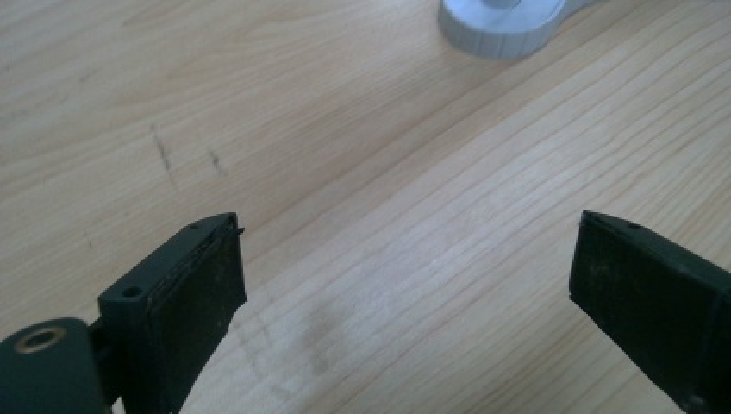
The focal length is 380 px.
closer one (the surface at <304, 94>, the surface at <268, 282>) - the surface at <268, 282>
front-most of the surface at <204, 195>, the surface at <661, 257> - the surface at <661, 257>
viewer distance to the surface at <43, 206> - 0.17 meters
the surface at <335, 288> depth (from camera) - 0.15 meters
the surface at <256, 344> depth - 0.14 meters
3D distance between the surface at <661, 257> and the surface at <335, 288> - 0.10 meters
